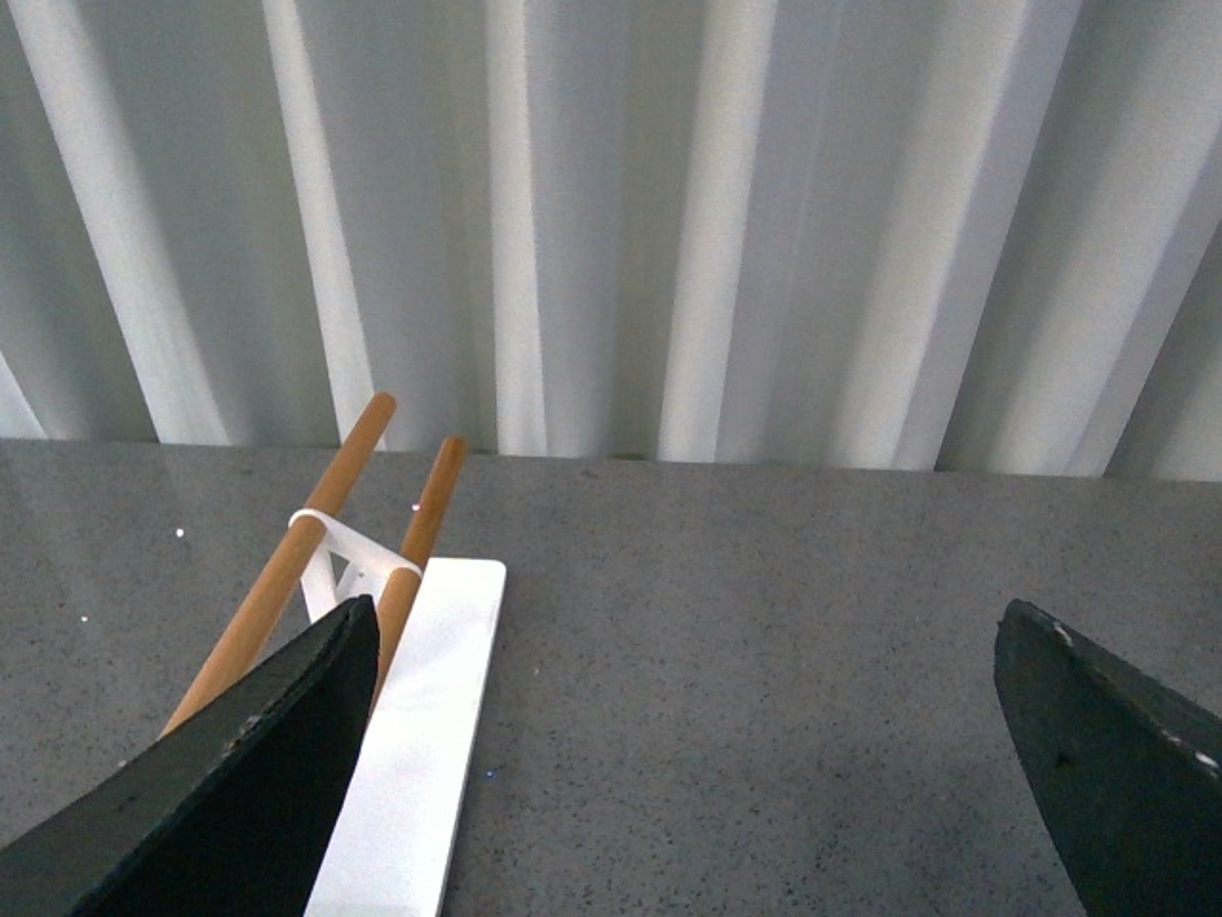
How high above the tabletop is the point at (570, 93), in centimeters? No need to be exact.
It's 29 cm up.
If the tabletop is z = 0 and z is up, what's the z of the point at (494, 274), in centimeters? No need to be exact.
Its height is 16 cm.
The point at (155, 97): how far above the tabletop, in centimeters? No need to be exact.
Its height is 28 cm.
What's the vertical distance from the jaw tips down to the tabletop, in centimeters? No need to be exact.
The drop is 27 cm.
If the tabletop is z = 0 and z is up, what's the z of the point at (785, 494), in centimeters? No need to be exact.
Its height is 0 cm.
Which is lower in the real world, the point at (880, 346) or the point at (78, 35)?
It's the point at (880, 346).
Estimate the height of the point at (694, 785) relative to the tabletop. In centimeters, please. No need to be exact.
Its height is 0 cm.
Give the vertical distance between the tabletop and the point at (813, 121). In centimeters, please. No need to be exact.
Its height is 28 cm.
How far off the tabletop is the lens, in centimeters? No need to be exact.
The camera is at 34 cm.
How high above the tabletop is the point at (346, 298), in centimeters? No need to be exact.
Its height is 15 cm.
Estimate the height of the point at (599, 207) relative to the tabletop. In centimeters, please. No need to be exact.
Its height is 22 cm.
